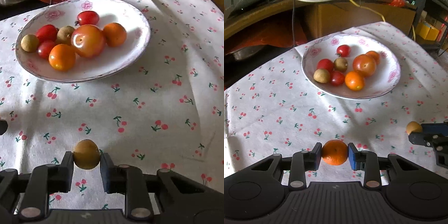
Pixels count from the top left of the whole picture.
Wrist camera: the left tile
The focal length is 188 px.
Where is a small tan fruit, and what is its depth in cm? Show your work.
Location: (86, 154)
Edge pixels: (84, 139), (89, 169)
Size in the image = √((89 - 84)² + (169 - 139)²) = 30 px
Physical size ≈ 2.3 cm
Distance = focal length · physical size / size in the image = 188 · 2.3 / 30 = 14.4 cm
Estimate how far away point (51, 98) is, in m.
0.219
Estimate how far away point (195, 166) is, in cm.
15.5
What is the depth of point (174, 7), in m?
0.272
